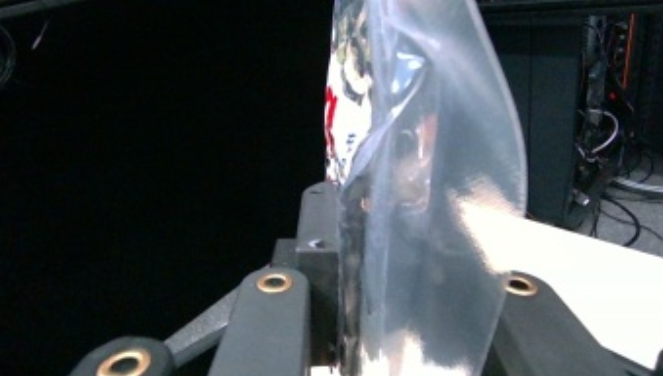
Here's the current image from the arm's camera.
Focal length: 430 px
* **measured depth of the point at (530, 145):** 51 in
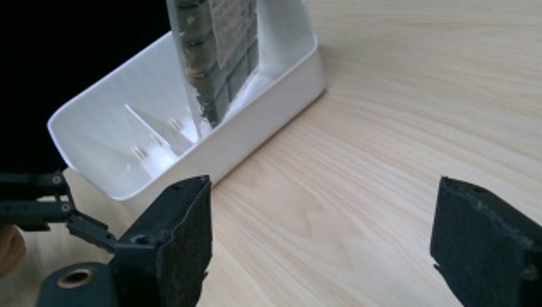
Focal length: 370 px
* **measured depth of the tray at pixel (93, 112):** 15 in
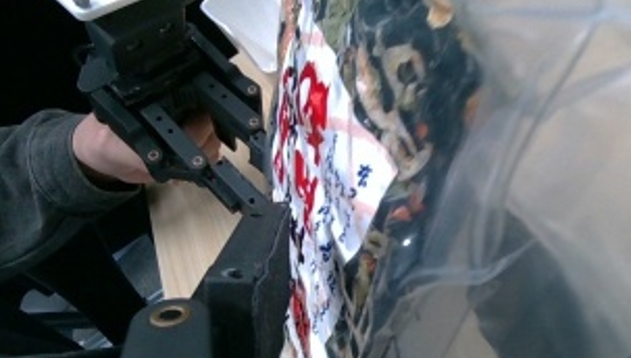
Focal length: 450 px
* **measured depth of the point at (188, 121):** 11 in
